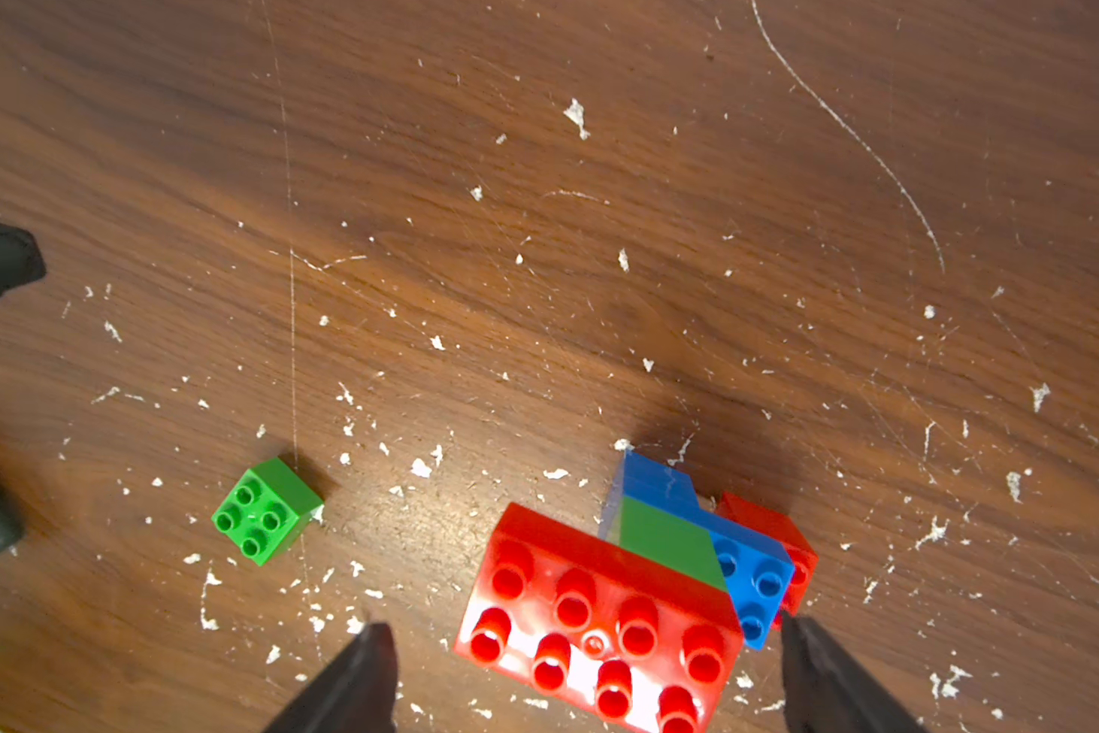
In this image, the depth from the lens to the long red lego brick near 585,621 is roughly 0.12 meters.
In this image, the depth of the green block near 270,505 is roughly 0.23 meters.
